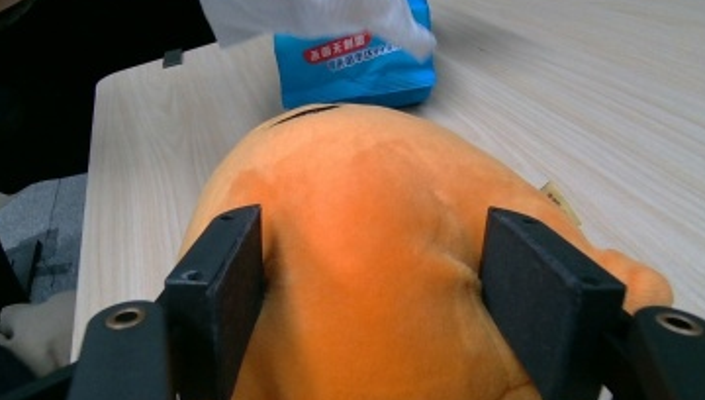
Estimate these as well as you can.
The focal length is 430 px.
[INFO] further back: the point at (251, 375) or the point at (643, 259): the point at (643, 259)
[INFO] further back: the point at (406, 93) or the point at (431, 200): the point at (406, 93)
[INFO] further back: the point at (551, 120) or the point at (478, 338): the point at (551, 120)
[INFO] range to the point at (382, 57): 291 millimeters
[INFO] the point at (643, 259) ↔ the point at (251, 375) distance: 186 millimeters
